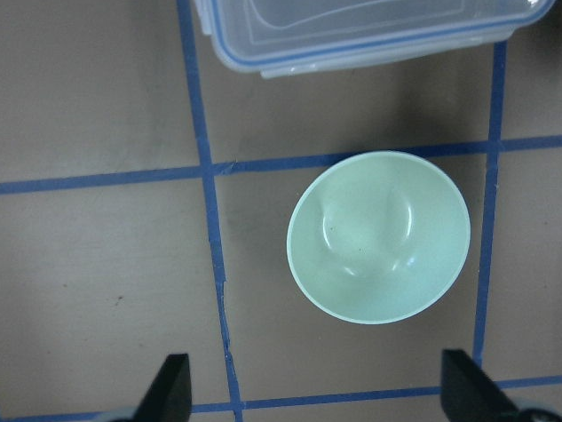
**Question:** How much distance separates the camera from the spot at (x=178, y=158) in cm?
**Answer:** 33.9

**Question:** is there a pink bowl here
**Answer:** no

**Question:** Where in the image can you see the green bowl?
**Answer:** (x=378, y=236)

